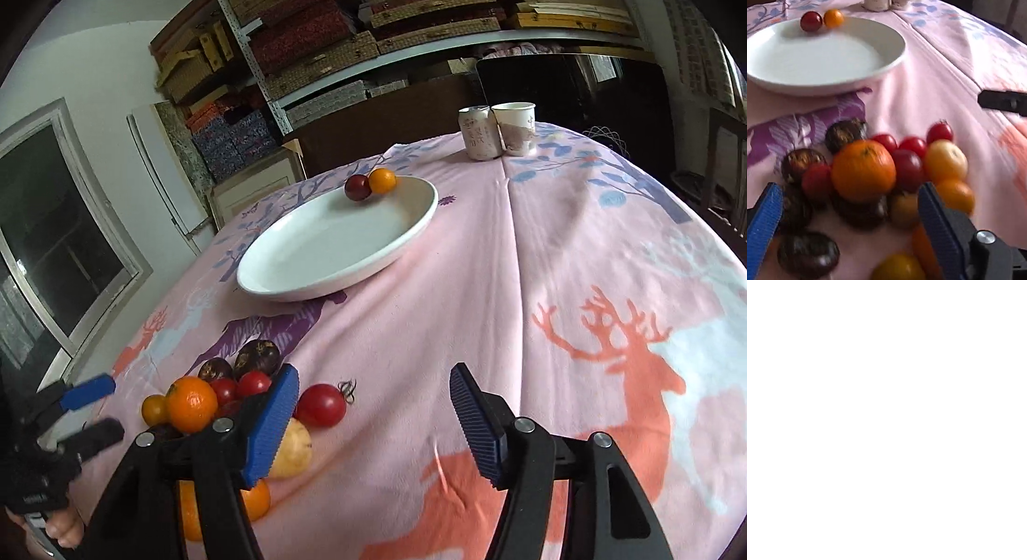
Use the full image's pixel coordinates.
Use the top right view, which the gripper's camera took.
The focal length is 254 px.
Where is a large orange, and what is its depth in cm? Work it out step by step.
Location: (863, 169)
Opposite edges: (838, 192), (889, 152)
Apparent span = √((889 - 838)² + (192 - 152)²) = 65 px
True span ≈ 4.6 cm
Depth = focal length · true span / apparent span = 254 · 4.6 / 65 = 18.0 cm
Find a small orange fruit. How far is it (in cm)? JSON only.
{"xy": [833, 18], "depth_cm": 44.3}
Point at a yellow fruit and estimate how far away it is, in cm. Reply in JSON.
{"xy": [898, 277], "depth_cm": 13.1}
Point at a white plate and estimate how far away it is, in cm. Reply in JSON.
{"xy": [820, 67], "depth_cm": 37.0}
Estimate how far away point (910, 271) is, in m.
0.133
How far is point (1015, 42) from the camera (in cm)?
44.6
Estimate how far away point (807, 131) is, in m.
0.276
